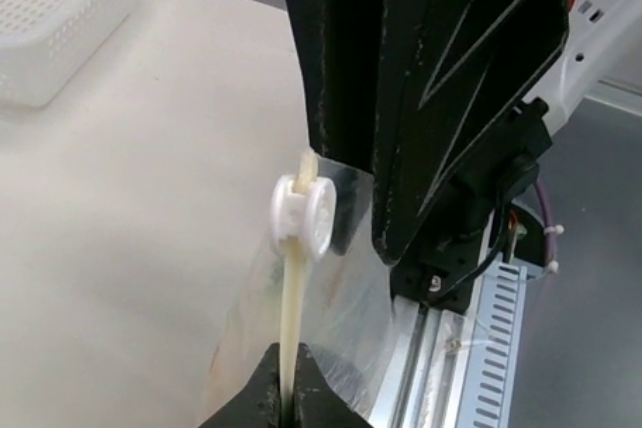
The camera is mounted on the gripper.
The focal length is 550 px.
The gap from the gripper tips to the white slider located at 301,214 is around 0.051 meters.
